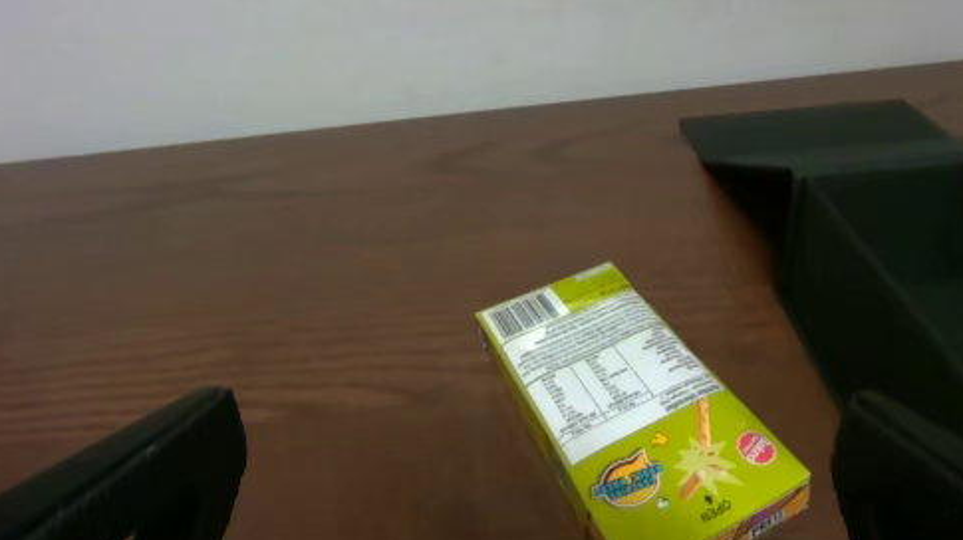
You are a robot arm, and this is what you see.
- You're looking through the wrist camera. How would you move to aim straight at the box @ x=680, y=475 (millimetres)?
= right: 55 / down: 128
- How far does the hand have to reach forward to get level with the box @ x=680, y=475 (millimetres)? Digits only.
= 100
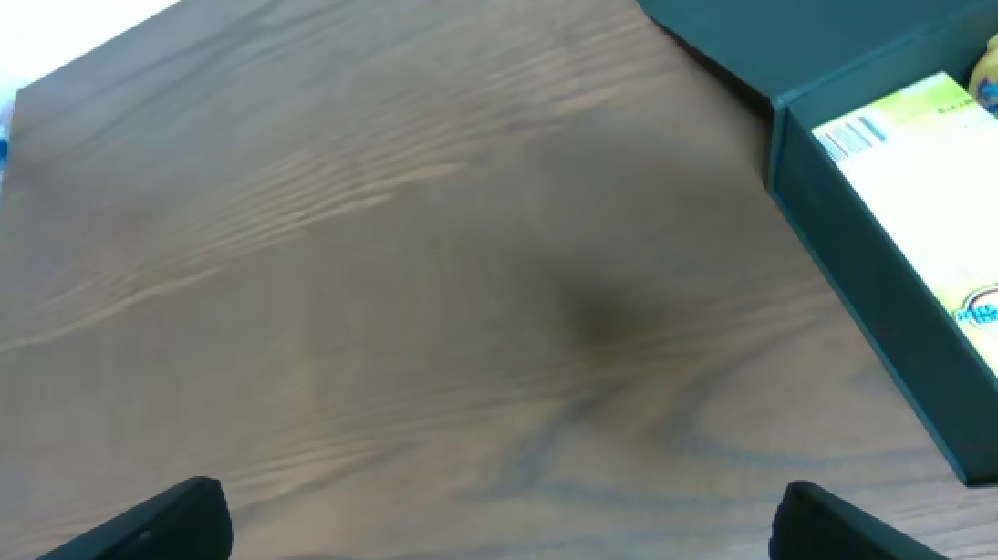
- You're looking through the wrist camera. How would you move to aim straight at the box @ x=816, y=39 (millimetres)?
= right: 197 / up: 58
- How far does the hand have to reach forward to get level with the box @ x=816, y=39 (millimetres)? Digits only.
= 327
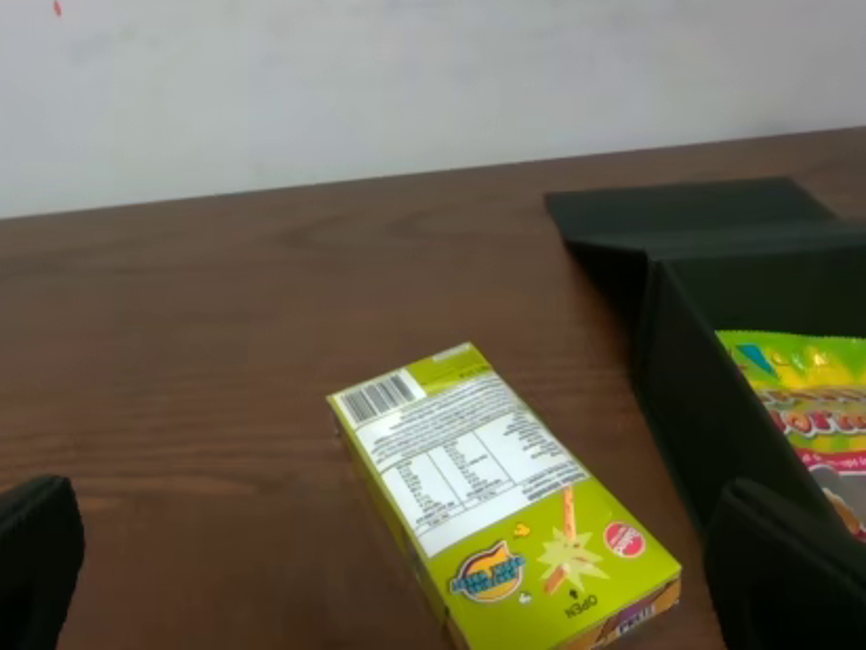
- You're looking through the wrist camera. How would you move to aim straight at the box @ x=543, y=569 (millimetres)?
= right: 55 / down: 128
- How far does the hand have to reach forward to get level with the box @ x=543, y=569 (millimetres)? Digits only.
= 100
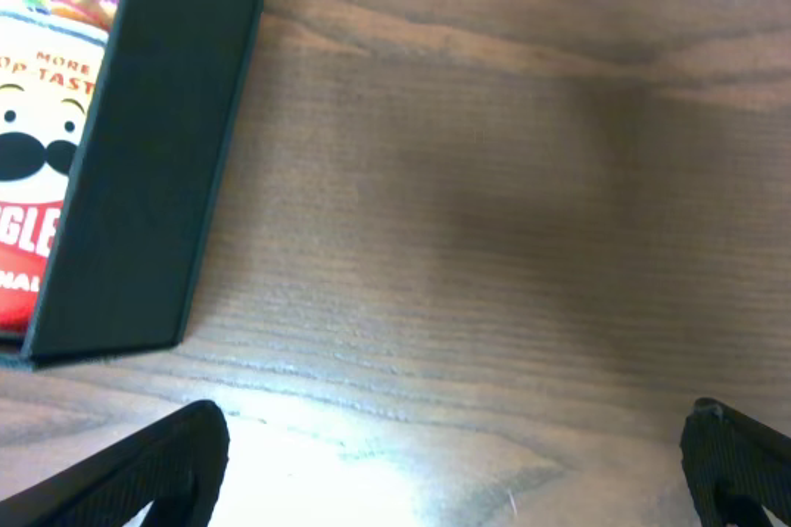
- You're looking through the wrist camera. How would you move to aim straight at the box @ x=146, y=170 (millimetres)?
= left: 109 / up: 31
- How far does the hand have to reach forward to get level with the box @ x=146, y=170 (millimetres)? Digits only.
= 96
